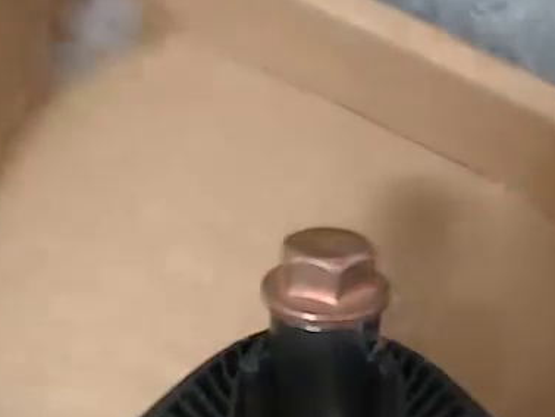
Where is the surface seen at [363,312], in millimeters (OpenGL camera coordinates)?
(15, -18, -112)

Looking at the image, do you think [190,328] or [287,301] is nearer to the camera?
[287,301]

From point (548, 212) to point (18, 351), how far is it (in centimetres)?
14.4

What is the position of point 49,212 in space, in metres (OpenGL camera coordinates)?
(-0.061, -0.001, -0.191)

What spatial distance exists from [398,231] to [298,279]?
68 mm

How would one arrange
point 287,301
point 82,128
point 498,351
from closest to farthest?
point 287,301, point 498,351, point 82,128

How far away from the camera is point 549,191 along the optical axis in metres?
0.16

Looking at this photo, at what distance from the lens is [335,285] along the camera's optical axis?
11.1 centimetres

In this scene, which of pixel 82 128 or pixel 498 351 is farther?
pixel 82 128

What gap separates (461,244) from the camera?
171 millimetres

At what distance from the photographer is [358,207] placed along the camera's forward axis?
0.18 meters

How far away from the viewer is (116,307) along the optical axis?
0.595 feet

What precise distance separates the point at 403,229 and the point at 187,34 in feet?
0.28

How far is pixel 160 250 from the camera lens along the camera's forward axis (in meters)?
0.18

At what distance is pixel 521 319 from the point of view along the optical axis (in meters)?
0.16

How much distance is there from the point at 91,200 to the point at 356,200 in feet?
0.24

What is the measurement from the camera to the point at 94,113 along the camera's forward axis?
0.20m

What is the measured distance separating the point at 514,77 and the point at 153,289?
0.348ft

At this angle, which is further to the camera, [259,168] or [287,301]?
[259,168]

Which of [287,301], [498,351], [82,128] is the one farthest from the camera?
[82,128]

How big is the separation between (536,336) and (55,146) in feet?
0.46

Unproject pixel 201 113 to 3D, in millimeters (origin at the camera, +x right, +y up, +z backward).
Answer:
(-21, 26, -192)

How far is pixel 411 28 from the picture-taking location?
14.1 centimetres
